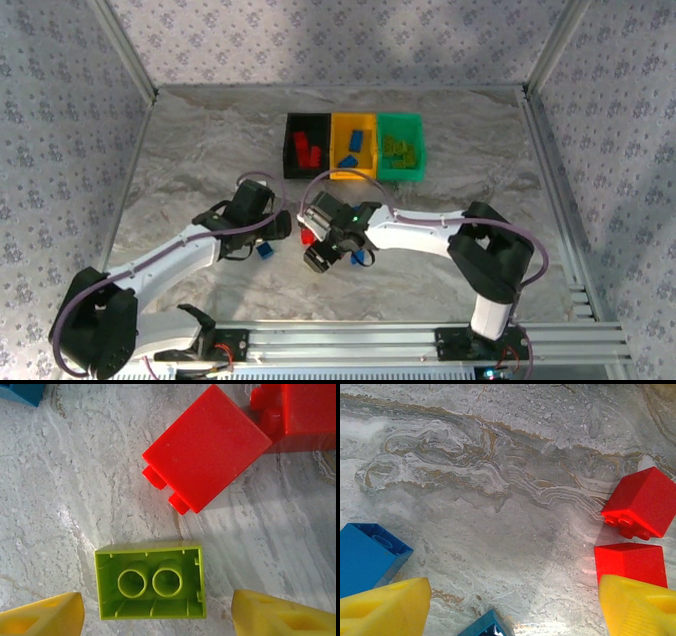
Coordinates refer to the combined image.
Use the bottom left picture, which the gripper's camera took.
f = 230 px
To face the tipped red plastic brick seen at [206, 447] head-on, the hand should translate 1.8 cm to the right and 5.9 cm up.
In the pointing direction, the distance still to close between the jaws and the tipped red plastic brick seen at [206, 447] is 1.7 cm.
